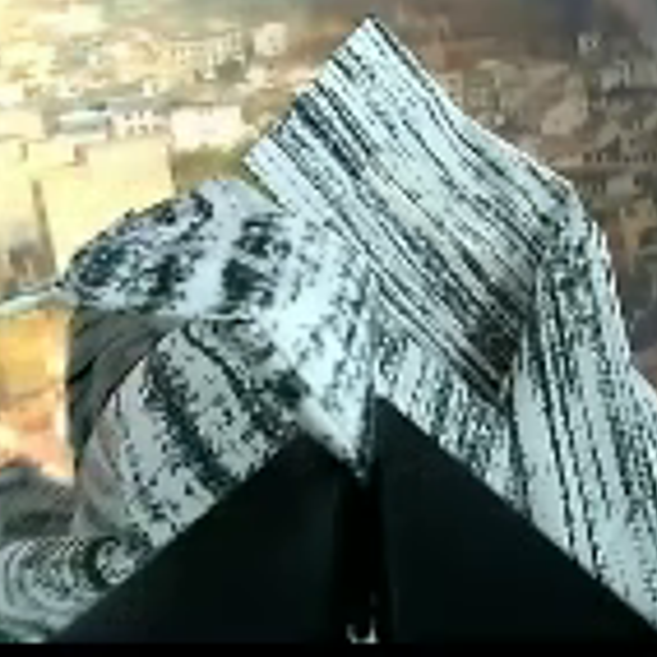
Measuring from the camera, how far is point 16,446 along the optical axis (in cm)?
47.4

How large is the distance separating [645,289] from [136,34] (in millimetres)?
383

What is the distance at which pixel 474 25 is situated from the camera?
621 mm

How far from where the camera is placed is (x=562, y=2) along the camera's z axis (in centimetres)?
66.3

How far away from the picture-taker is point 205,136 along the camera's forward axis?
0.520 meters

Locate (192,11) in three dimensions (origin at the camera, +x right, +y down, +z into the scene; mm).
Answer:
(-64, -148, 512)

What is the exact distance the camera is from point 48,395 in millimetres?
482

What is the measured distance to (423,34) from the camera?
59.9cm

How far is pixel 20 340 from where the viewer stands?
0.473 meters

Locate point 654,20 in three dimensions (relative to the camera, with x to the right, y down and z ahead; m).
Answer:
(0.213, -0.201, 0.715)

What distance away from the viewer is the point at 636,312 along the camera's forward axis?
714mm

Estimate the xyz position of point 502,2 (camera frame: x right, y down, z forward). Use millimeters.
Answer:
(100, -189, 634)

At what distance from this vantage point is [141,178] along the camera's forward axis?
0.502 m
